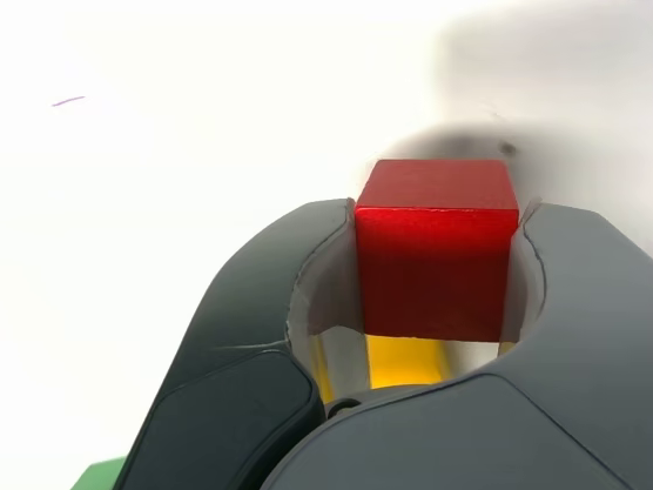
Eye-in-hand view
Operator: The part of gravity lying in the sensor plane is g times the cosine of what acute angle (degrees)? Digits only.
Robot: 65
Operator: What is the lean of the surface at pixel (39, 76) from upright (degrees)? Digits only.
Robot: 90
